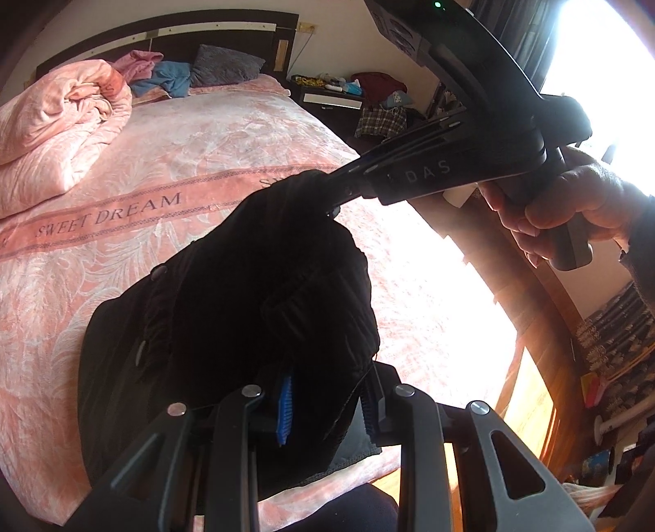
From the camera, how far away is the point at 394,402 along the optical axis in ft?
0.25

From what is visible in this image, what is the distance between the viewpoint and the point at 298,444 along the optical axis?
9.6 centimetres

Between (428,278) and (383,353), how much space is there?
0.644ft

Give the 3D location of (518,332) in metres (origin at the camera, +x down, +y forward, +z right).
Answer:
(0.302, 1.080, 1.068)

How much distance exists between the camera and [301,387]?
0.10 metres

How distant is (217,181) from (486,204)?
81.20 inches

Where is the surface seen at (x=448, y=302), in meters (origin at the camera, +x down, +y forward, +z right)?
(0.045, 0.423, 0.223)

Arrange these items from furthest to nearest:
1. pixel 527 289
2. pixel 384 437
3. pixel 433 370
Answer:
pixel 527 289 > pixel 433 370 > pixel 384 437

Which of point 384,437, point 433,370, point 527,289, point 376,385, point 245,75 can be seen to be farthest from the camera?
point 527,289

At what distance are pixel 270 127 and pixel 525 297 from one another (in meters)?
1.72

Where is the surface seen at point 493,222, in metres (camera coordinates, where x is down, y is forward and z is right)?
(-0.472, 1.744, 1.398)

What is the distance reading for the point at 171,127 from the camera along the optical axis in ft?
2.04

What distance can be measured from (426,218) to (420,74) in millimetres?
1535

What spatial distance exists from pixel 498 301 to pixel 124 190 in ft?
5.46

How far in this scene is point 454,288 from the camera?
45.5cm

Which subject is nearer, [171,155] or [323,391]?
[323,391]

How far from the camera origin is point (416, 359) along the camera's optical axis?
13.04 inches

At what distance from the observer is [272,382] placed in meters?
0.09

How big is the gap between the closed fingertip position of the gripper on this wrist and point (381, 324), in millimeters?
242

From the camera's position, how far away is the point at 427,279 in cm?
44.7

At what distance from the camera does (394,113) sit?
171.3cm

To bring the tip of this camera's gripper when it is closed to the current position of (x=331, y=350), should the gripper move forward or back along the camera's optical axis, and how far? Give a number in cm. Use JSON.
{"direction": "back", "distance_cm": 2.9}

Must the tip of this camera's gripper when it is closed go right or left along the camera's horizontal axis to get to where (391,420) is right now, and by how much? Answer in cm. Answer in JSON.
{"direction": "right", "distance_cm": 2.1}

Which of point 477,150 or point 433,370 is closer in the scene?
point 477,150

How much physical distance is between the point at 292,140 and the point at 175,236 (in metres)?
0.49

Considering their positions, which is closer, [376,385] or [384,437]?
[384,437]

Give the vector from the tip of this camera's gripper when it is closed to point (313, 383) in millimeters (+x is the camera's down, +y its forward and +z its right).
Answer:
(10, -29, -6)
